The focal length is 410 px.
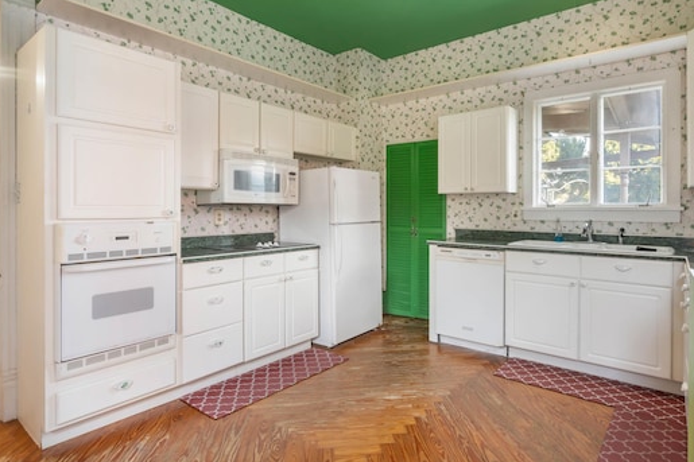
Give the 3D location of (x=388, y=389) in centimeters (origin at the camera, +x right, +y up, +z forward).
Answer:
(30, -112, 292)

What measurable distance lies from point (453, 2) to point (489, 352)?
3107 mm

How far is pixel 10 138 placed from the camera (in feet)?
8.23

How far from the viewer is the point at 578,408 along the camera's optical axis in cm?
260

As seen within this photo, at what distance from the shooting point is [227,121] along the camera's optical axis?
333 cm

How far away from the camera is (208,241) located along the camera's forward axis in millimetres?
3550

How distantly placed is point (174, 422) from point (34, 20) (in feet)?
8.72

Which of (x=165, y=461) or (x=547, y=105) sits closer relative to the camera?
(x=165, y=461)

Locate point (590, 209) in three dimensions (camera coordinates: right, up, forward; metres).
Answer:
(2.17, 0.19, 3.52)

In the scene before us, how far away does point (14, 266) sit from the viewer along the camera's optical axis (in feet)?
8.41

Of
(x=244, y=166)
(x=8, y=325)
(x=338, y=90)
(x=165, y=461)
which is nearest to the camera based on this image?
(x=165, y=461)

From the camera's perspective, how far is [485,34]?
160 inches

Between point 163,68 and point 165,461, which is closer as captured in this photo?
point 165,461

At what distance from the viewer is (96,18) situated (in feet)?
8.74

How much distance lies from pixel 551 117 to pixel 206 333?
3564 millimetres

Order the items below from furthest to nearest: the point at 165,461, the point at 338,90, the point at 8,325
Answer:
the point at 338,90 > the point at 8,325 > the point at 165,461

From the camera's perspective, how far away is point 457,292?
12.3 feet

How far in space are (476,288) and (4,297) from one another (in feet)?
11.2

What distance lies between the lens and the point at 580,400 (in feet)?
8.90

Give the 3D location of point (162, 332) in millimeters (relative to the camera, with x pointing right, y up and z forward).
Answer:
(-1165, -635, 2643)

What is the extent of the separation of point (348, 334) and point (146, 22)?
125 inches

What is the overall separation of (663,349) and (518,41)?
294cm

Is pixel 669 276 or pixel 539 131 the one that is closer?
pixel 669 276
